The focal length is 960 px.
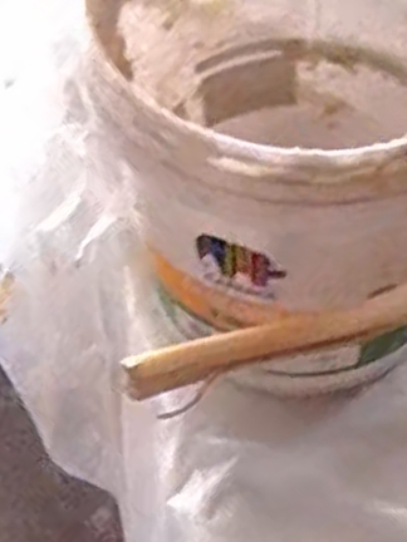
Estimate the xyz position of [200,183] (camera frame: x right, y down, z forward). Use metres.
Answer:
(-0.001, -0.045, 0.521)

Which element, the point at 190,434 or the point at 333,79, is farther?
the point at 333,79

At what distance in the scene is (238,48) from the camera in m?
0.730

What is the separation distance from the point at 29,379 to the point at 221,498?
35.0cm

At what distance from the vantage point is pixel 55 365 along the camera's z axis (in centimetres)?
89.1

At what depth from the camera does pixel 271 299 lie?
0.583 m

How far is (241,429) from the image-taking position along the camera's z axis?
664 mm

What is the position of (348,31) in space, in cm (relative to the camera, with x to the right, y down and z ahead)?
(10.6, -17.1, 72.1)

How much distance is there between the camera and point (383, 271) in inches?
22.58

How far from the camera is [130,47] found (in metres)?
0.646

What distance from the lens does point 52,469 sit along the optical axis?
4.789 ft

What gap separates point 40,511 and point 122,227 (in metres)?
0.785

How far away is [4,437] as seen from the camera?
1495mm

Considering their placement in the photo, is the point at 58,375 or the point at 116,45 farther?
the point at 58,375

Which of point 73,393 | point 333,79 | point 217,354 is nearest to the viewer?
point 217,354

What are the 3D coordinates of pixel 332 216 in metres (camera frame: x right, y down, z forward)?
(0.068, -0.029, 0.513)

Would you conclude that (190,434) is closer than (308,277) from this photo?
No

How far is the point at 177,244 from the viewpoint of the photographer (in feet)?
1.928

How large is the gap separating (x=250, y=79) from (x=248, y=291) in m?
0.232

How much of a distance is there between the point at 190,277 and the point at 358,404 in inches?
6.33

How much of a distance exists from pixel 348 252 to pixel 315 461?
0.563 feet

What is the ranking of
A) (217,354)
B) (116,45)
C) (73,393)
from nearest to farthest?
(217,354) → (116,45) → (73,393)

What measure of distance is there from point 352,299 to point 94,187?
0.286 m
